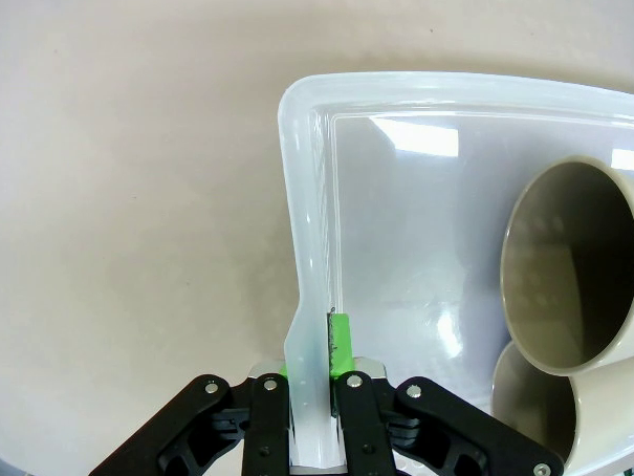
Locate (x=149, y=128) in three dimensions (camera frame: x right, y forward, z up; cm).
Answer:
(-7.8, 16.1, 5.1)

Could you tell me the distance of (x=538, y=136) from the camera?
0.513 feet

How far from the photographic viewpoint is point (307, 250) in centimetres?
14.8

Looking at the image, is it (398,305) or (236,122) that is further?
(398,305)

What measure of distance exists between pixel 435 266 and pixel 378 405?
0.099 metres

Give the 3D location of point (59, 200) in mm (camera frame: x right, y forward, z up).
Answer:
(-142, 175, 21)

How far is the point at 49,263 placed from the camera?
0.190 m

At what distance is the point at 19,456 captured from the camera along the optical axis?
0.296 meters

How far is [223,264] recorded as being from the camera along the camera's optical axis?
0.188 m

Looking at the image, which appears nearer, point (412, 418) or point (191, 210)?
point (412, 418)

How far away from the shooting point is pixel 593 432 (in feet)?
0.367

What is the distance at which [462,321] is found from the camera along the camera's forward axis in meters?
0.191

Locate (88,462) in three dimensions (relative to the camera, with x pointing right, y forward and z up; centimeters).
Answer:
(-22.2, 27.5, -21.9)

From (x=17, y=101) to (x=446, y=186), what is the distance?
231 mm

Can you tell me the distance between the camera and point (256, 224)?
18.0cm

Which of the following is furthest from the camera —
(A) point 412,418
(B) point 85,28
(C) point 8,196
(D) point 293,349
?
(C) point 8,196

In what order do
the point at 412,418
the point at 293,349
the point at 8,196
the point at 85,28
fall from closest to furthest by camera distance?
the point at 412,418, the point at 293,349, the point at 85,28, the point at 8,196

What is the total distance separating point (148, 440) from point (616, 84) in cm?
25.2

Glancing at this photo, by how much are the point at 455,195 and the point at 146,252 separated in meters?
0.157

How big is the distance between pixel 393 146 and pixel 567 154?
9.3 cm

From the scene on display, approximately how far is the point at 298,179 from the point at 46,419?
32.2 centimetres

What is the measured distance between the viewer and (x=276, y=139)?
0.536ft
